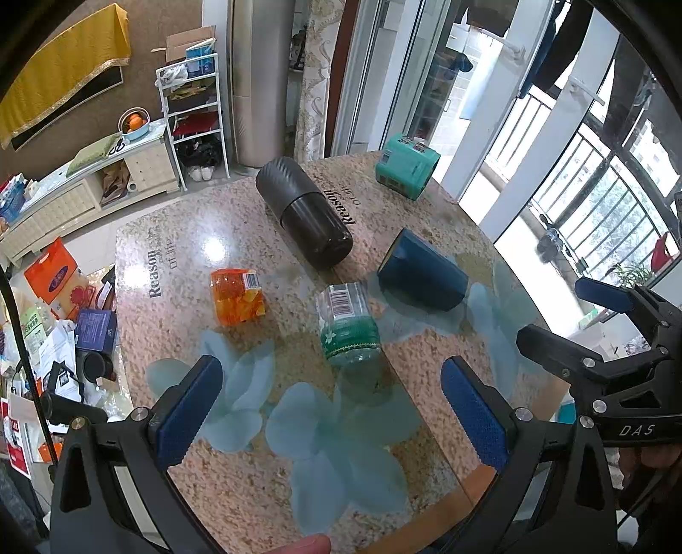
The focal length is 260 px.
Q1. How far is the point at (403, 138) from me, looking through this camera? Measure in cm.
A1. About 41.4 cm from the camera.

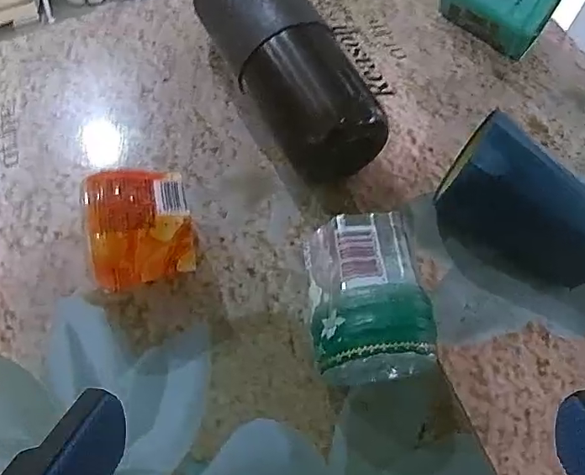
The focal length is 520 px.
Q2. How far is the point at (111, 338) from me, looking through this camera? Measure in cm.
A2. About 28.2 cm from the camera.

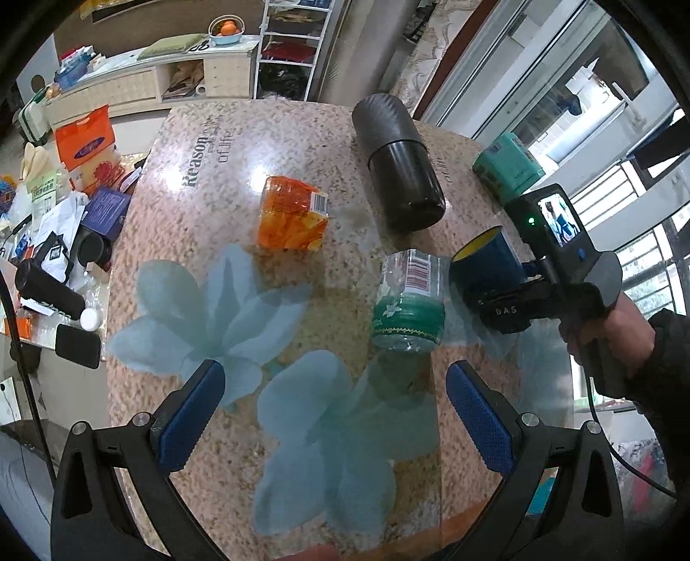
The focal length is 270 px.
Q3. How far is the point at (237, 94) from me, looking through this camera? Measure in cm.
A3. About 116.5 cm from the camera.

